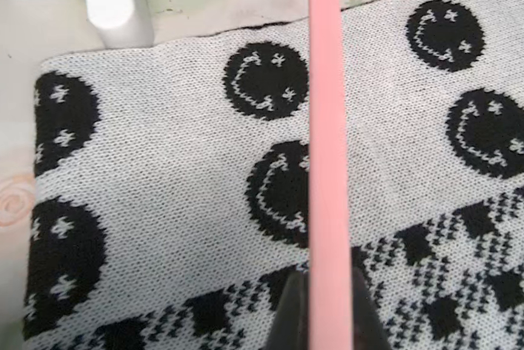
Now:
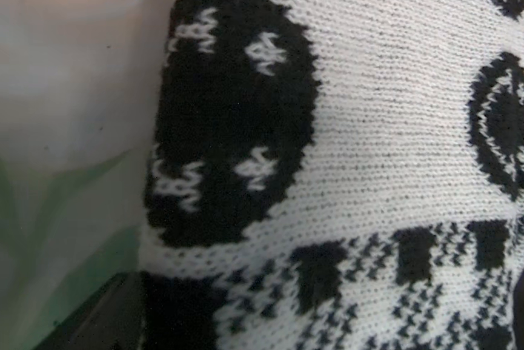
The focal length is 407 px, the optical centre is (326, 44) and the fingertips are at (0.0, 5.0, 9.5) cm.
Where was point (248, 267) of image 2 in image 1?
[62, 342]
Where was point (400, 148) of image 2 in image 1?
[187, 244]
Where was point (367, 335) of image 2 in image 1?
out of view
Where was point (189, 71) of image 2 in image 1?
[32, 252]
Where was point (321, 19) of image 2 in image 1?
[98, 196]
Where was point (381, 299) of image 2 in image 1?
[183, 349]
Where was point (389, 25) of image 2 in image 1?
[165, 174]
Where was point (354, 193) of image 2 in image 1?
[150, 284]
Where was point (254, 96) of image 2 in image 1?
[57, 251]
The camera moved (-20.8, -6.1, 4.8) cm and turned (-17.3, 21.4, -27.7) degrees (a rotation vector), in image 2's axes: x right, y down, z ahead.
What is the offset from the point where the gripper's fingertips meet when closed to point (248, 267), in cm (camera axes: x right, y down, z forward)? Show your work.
Match in image 1: (62, 342)
Lens distortion: small
Without the rotation = (62, 342) rotated by (17.3, -21.4, 27.7) degrees = (-303, 42)
Shift in x = -303 − 248 = -551 px
Pixels from centre = -303 − 326 = -629 px
Depth = (focal length × move right − pixels from centre × move ahead) ÷ shift = (407 × (-20.8) − (-629) × 4.8) ÷ (-551) = (-8465.6 − (-3019.2)) ÷ (-551) = -5446.4 ÷ (-551) = 9.9 cm
Right of the camera ≈ -1.9 cm
Down from the camera ≈ 5.1 cm
From the fingertips = (right, down, depth) − fingertips = (-1.9, 5.1, 9.9) − (0.0, 5.0, 9.5) = (-1.9, 0.1, 0.4) cm
Between the fingers? yes
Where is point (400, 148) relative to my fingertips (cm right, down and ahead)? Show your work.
Match in image 1: (187, 244)
Lens distortion: small
Without the rotation = (187, 244) rotated by (17.3, -21.4, 27.7) degrees = (-62, 3)
Shift in x = -62 − 400 = -462 px
Pixels from centre = -62 − 326 = -388 px
Depth = (focal length × move right − pixels from centre × move ahead) ÷ shift = (407 × (-20.8) − (-388) × 4.8) ÷ (-462) = (-8465.6 − (-1862.4)) ÷ (-462) = -6603.2 ÷ (-462) = 14.3 cm
Right of the camera ≈ 2.6 cm
Down from the camera ≈ 3.4 cm
From the fingertips = (right, down, depth) − fingertips = (2.6, 3.4, 14.3) − (0.0, 5.0, 9.5) = (2.6, -1.6, 4.8) cm
Between the fingers? no
